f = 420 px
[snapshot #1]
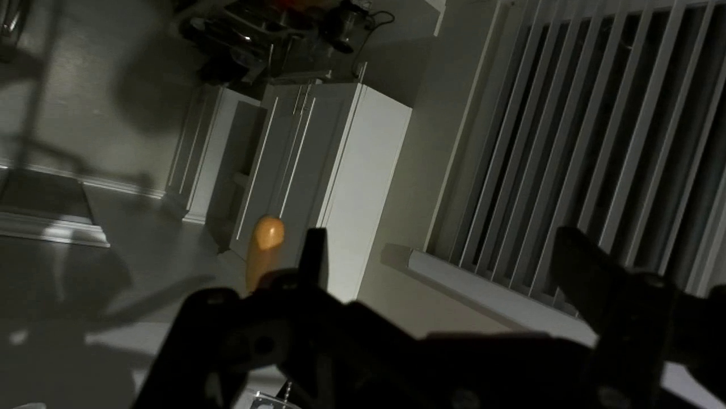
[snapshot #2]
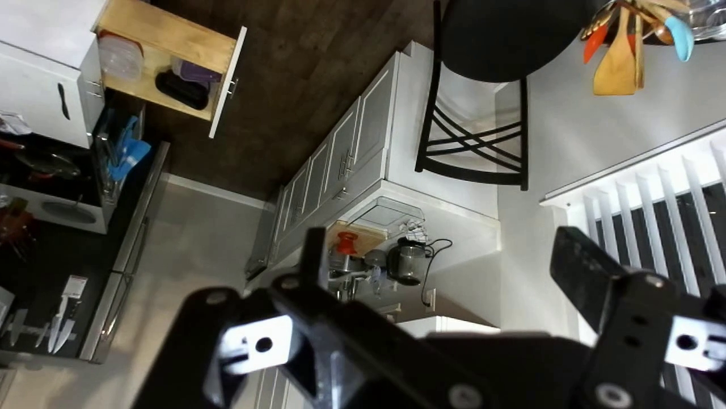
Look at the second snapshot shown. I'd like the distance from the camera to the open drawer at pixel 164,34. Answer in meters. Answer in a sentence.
From the look of it, the open drawer at pixel 164,34 is 1.64 metres from the camera.
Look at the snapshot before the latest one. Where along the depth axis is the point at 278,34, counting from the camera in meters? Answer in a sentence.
Seen from the camera, the point at 278,34 lies at a depth of 3.05 metres.
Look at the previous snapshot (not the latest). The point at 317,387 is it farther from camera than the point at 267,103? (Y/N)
N
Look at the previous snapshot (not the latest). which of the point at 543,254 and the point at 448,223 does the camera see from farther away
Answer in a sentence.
Comparing the point at 543,254 with the point at 448,223, the object at greater depth is the point at 448,223.
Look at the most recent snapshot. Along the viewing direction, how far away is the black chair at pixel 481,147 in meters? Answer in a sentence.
From where the picture was taken, the black chair at pixel 481,147 is about 1.84 metres away.
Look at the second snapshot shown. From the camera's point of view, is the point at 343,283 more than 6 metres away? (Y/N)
N
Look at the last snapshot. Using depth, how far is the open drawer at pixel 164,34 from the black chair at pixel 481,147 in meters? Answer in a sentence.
The 3D distance between the open drawer at pixel 164,34 and the black chair at pixel 481,147 comes to 1.39 metres.
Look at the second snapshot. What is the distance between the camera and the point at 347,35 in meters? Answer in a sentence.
From the look of it, the point at 347,35 is 2.17 metres from the camera.
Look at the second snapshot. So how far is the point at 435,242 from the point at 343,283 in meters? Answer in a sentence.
Taking depth into account, the point at 435,242 and the point at 343,283 are 1.28 metres apart.
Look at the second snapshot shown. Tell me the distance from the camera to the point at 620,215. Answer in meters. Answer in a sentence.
The camera sees the point at 620,215 at a depth of 1.52 metres.
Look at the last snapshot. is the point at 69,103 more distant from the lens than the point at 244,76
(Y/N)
N
